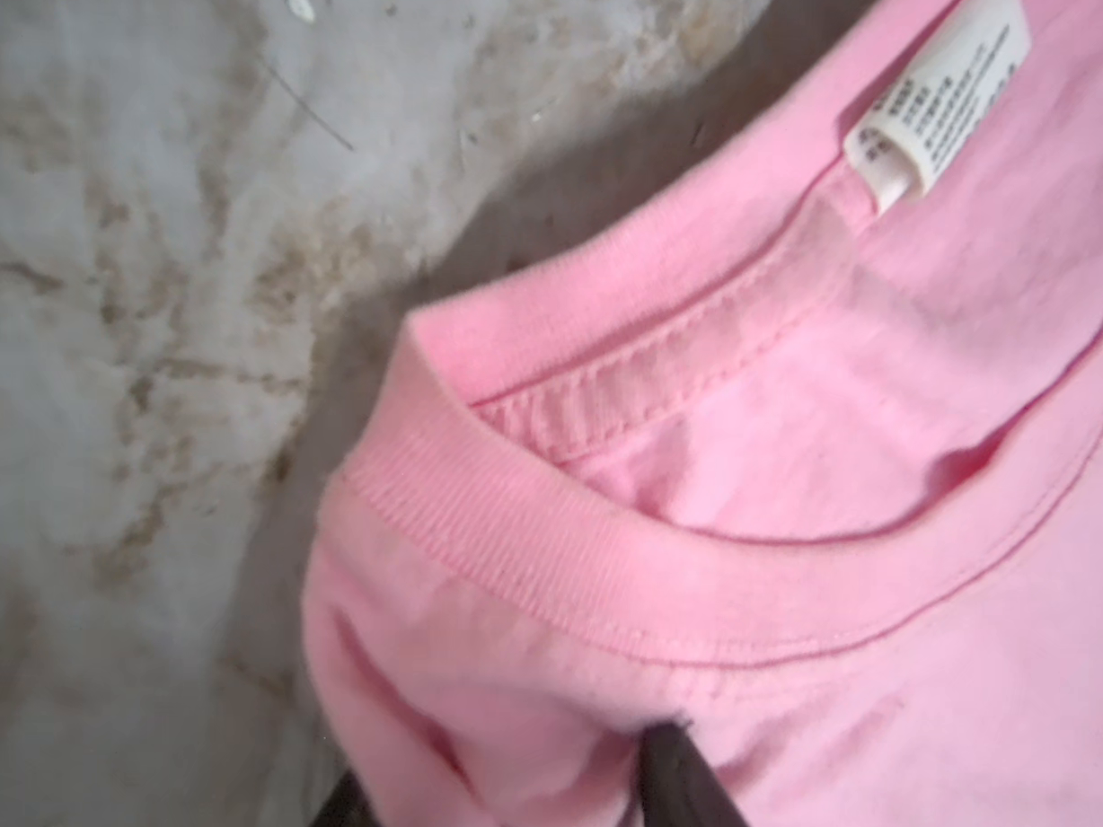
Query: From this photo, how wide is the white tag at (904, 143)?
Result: My estimate is 1.5 centimetres.
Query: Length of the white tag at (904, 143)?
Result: Roughly 3.9 centimetres.
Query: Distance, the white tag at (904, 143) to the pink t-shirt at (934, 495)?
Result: Around 5.9 centimetres, point to point.
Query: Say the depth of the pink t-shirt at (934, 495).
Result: I'd estimate 11.2 centimetres.
